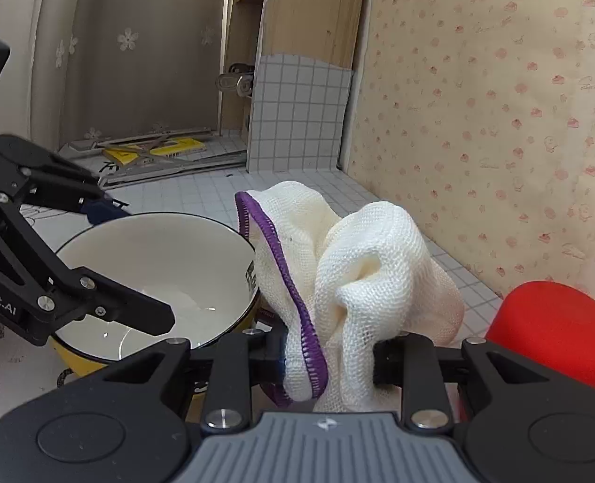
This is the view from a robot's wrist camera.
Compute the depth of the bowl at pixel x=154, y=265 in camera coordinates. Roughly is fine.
8 inches or so.

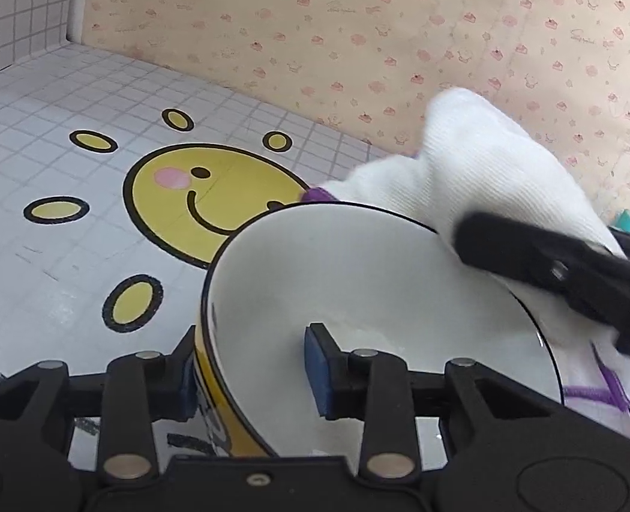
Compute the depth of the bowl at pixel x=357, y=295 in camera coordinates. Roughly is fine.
6 inches or so.

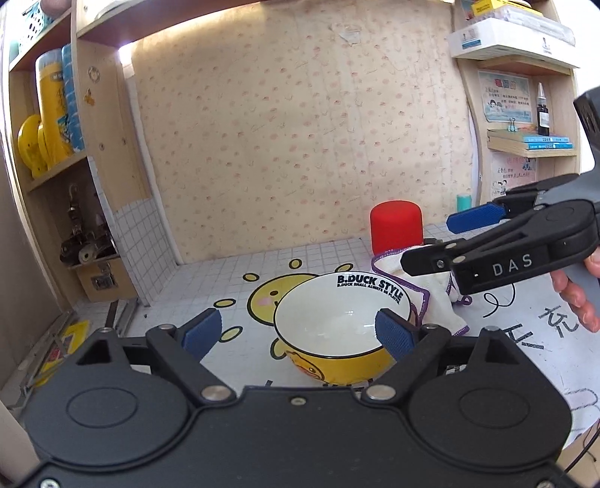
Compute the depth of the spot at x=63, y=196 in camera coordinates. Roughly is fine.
16 inches or so.

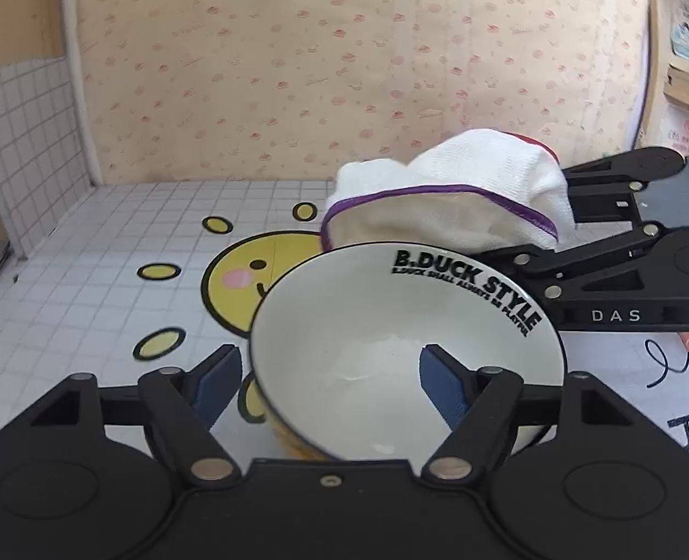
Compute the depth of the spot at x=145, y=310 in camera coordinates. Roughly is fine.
9 inches or so.

